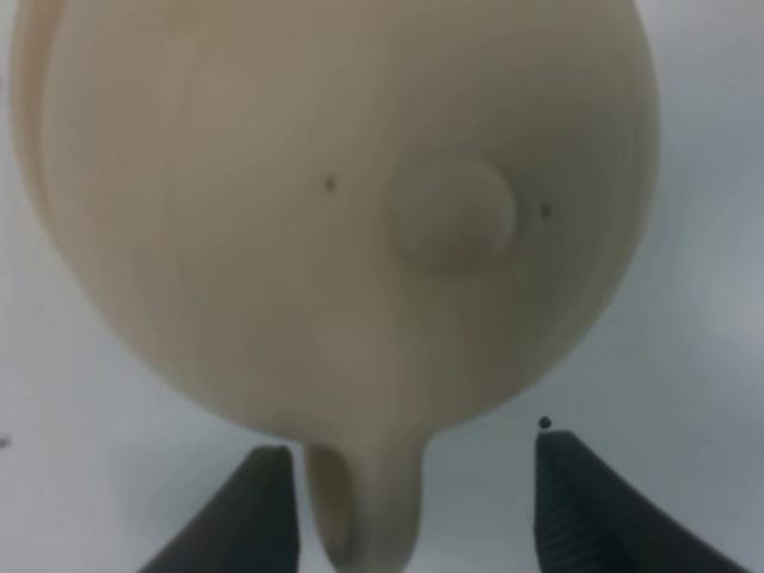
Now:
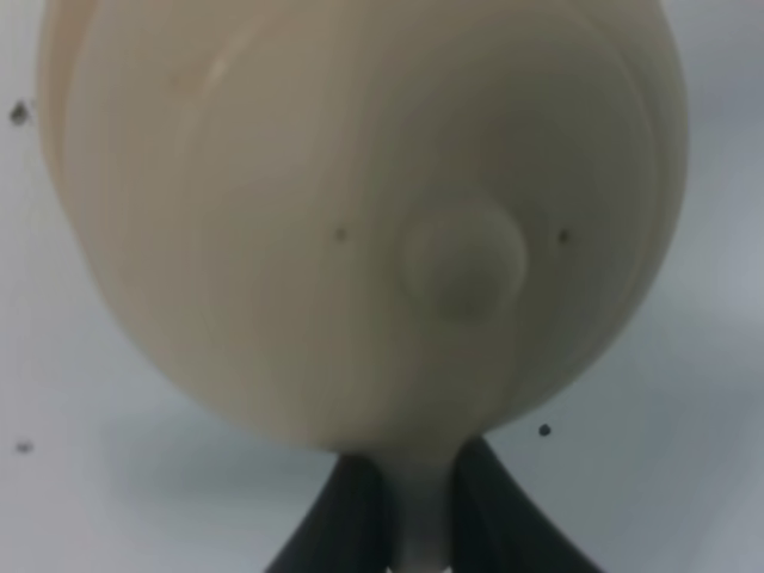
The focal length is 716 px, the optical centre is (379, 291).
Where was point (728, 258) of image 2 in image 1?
[714, 214]
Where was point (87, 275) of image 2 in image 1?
[43, 240]
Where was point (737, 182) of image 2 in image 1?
[716, 133]
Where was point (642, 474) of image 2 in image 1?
[640, 449]
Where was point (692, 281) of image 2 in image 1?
[678, 239]
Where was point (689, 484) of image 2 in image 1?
[691, 459]
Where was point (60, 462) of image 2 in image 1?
[24, 439]
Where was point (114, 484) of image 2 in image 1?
[81, 462]
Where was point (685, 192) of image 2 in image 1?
[662, 144]
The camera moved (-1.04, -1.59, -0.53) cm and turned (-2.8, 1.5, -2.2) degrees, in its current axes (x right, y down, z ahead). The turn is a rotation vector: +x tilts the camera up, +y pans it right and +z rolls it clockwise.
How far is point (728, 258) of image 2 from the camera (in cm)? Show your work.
Same point in image 1: (714, 214)
Lens distortion: small
Without the rotation = (714, 214) rotated by (2.8, -1.5, 2.2) degrees = (697, 192)
Parallax in y = 192 − 258 = -66 px
Pixels from centre = 192 − 291 = -99 px
Depth = (focal length × move down − pixels from centre × move ahead) ÷ parallax = (716 × (-1.59) − (-99) × (-0.53)) ÷ (-66) = (-1138.44 − 52.47) ÷ (-66) = -1190.91 ÷ (-66) = 18.0 cm
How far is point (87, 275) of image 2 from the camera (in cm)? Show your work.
Same point in image 1: (43, 240)
Lens distortion: small
Without the rotation = (43, 240) rotated by (2.8, -1.5, 2.2) degrees = (21, 190)
Parallax in y = 190 − 275 = -85 px
Pixels from centre = 190 − 291 = -101 px
Depth = (focal length × move down − pixels from centre × move ahead) ÷ parallax = (716 × (-1.59) − (-101) × (-0.53)) ÷ (-85) = (-1138.44 − 53.53) ÷ (-85) = -1191.97 ÷ (-85) = 14.0 cm
